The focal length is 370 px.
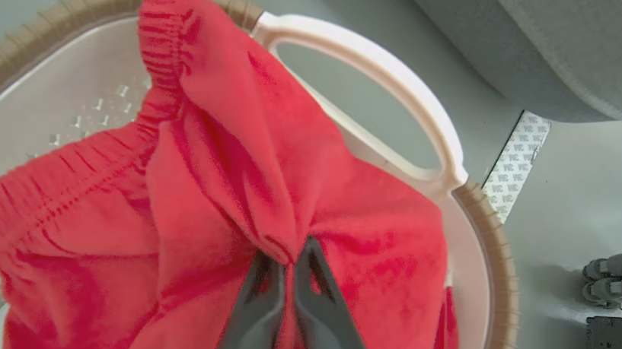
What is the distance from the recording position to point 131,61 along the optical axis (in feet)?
0.522

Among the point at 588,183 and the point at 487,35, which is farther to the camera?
the point at 588,183

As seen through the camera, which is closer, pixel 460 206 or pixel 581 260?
pixel 460 206

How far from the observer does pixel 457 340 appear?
0.540 feet

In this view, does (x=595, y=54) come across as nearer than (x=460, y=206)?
No

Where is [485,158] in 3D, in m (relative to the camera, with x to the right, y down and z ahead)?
(0.183, -0.016, 0.409)

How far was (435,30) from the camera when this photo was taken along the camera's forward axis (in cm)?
40.0

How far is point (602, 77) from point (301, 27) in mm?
265

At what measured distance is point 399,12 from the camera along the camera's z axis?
1.284 ft

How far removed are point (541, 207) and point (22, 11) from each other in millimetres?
526

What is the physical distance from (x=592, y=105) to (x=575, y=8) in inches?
3.64

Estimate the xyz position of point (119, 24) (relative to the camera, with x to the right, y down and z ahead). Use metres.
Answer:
(-0.075, -0.059, 0.145)

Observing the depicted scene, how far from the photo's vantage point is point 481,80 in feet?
1.357

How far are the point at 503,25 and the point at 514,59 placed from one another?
0.102ft

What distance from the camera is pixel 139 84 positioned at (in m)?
0.170

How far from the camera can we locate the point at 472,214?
0.543 feet

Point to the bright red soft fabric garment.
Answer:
[97,253]

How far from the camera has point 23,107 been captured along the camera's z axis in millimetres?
137
